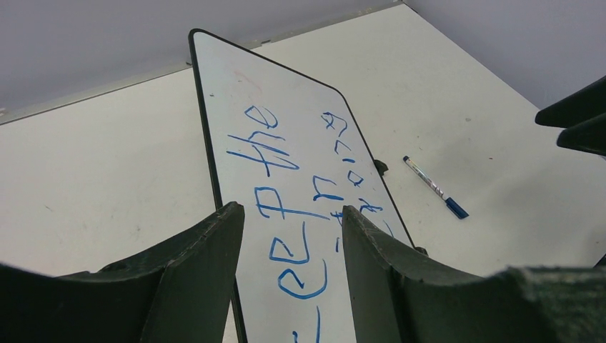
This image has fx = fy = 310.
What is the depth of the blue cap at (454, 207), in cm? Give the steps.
True size ~ 4.0 cm
Edge pixels: (446, 199), (464, 217)
Size in the image = sqrt((464 - 446)**2 + (217 - 199)**2) = 25 px
Depth = focal length * true size / size in the image = 310 * 4.0 / 25 = 49.6 cm
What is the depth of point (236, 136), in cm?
33.3
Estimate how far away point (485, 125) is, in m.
0.628
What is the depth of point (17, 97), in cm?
53.0
